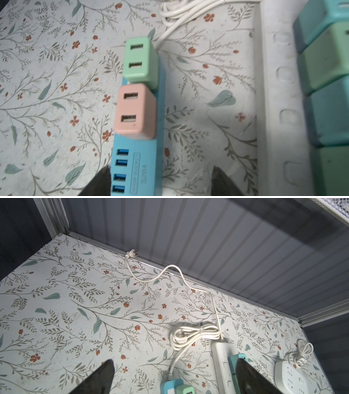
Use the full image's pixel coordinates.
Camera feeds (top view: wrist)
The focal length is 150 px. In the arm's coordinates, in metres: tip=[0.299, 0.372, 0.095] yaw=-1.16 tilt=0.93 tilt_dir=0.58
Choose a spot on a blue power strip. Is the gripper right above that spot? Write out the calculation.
Blue power strip: pixel (147, 195)
Spot straight below the gripper: (176, 171)
Error right in the picture: about -0.025 m
Error up in the picture: about -0.019 m
Picture right, in the arm's axes = (cos(yaw), sin(yaw)) = (cos(-1.16), sin(-1.16)) = (0.399, -0.917)
Picture up, in the arm's axes = (-sin(yaw), cos(yaw)) = (0.917, 0.399)
Move = error right * picture right + error up * picture up = -0.025 * (0.399, -0.917) + (-0.019) * (0.917, 0.399) = (-0.027, 0.015) m
Goal = tip + move = (0.299, 0.372) + (-0.027, 0.015) = (0.272, 0.387) m
Distance to move = sqrt((-0.027)^2 + 0.015^2) = 0.031 m
Lined up (within 0.02 m)? 0.031 >= 0.02, so no
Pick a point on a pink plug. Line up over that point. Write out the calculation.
Pink plug: pixel (135, 112)
Spot straight below the gripper: (176, 171)
Error right in the picture: about -0.021 m
Error up in the picture: about 0.042 m
Picture right, in the arm's axes = (cos(yaw), sin(yaw)) = (cos(-1.16), sin(-1.16)) = (0.399, -0.917)
Picture up, in the arm's axes = (-sin(yaw), cos(yaw)) = (0.917, 0.399)
Move = error right * picture right + error up * picture up = -0.021 * (0.399, -0.917) + 0.042 * (0.917, 0.399) = (0.030, 0.036) m
Goal = tip + move = (0.299, 0.372) + (0.030, 0.036) = (0.329, 0.408) m
Distance to move = sqrt(0.030^2 + 0.036^2) = 0.047 m
Lined up before moving (within 0.02 m)? 0.047 >= 0.02, so no
